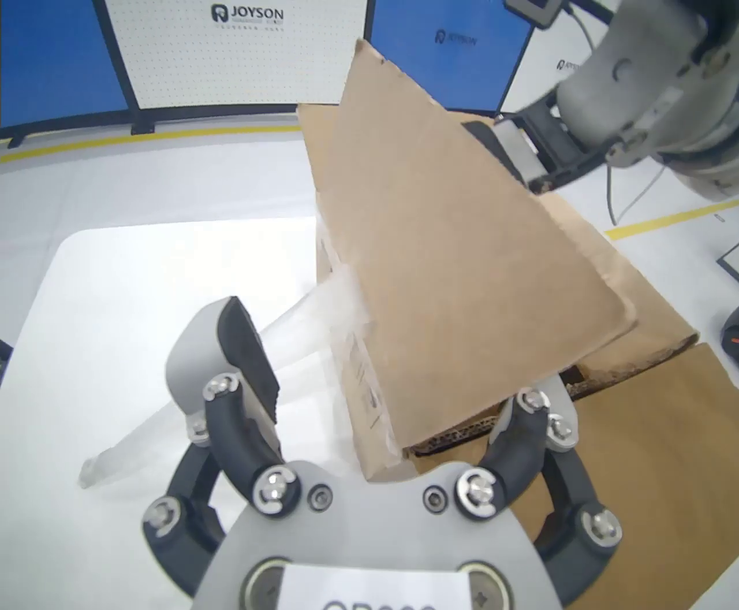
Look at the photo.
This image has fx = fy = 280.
1. Which is closest to the camera between the point at (205, 153) and the point at (361, 368)?
point at (361, 368)
2. Which is closest to the camera between the point at (257, 93) and the point at (116, 29)?
point at (116, 29)
3. Which is closest to the camera between the point at (125, 169) and the point at (252, 82)?
point at (125, 169)
4. distance from camera to the point at (352, 28)? [metres] Round it. Leave out the unit.
1.7
